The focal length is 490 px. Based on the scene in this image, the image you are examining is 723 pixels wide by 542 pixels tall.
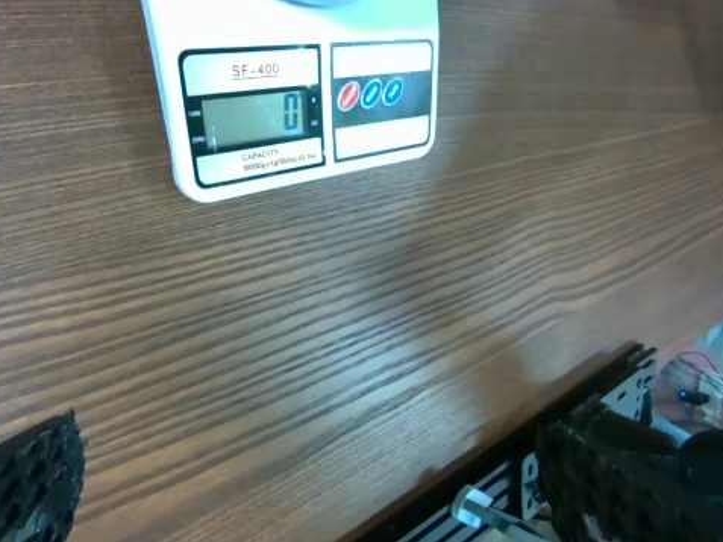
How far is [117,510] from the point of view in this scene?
223 mm

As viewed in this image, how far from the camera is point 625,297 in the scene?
50.7 centimetres

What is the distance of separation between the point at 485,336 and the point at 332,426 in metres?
0.142

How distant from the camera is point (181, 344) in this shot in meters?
0.228

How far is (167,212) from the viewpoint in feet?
0.698

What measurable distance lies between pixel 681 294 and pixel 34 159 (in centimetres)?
64.6

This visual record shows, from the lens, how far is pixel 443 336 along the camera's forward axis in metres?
0.346

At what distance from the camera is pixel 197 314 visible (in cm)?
23.1

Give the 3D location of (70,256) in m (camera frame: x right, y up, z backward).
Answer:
(-0.119, 0.006, -0.191)

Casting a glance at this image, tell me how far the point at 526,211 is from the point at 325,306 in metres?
0.186

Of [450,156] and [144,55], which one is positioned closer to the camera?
[144,55]

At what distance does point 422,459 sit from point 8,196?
30.3cm

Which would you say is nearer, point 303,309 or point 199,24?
point 199,24

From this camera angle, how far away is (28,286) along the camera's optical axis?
0.603 ft

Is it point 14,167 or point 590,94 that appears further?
point 590,94

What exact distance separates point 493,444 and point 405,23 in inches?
12.82

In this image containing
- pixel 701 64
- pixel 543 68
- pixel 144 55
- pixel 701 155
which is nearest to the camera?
pixel 144 55

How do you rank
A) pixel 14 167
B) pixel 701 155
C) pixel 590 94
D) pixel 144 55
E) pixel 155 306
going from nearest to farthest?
pixel 14 167 < pixel 144 55 < pixel 155 306 < pixel 590 94 < pixel 701 155

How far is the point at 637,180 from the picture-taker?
1.560 ft

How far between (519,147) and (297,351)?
0.215 m

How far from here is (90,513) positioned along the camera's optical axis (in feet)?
0.707

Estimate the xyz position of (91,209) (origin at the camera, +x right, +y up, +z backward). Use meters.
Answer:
(-0.111, 0.025, -0.193)

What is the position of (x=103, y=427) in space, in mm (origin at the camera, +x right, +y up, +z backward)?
(-117, -71, -213)
